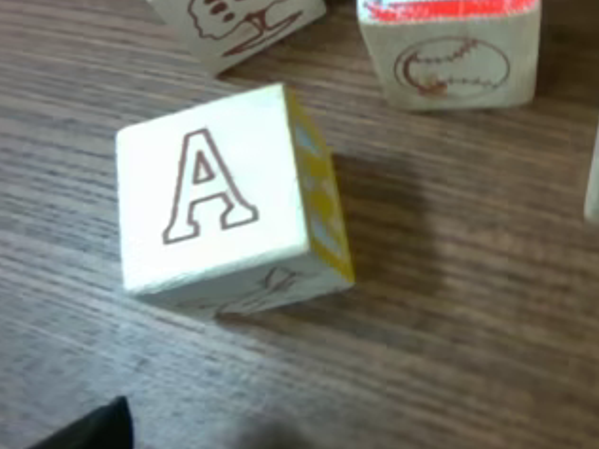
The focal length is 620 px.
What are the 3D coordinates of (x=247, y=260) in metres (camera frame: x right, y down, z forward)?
(-0.007, 0.005, 0.091)

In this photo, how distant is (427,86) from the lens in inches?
4.35

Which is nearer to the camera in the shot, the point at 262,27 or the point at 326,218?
the point at 326,218

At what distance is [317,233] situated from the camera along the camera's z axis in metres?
0.096

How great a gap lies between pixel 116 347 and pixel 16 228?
40mm

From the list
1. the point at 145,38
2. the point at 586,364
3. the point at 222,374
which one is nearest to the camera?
the point at 586,364

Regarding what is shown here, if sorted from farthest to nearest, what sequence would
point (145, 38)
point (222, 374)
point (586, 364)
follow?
point (145, 38) > point (222, 374) > point (586, 364)

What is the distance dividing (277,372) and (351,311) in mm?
18

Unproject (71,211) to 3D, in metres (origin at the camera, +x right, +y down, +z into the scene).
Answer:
(-0.050, -0.003, 0.143)

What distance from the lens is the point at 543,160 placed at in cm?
11.2

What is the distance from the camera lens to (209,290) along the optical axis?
0.325 ft

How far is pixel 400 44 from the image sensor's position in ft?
0.322

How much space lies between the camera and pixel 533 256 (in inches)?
4.25

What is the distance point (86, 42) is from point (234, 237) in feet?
0.299

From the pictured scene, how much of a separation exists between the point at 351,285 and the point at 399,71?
0.131ft

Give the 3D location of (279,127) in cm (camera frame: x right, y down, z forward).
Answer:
(-0.3, -1.5, 9.4)

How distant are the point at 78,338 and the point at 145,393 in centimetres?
2.0

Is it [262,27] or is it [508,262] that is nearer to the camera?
[508,262]

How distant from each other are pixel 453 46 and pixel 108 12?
99 millimetres

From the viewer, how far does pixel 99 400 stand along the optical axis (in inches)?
5.02

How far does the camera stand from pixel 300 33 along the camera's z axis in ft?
0.452

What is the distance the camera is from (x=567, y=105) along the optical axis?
0.113m

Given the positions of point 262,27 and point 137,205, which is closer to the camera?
point 137,205
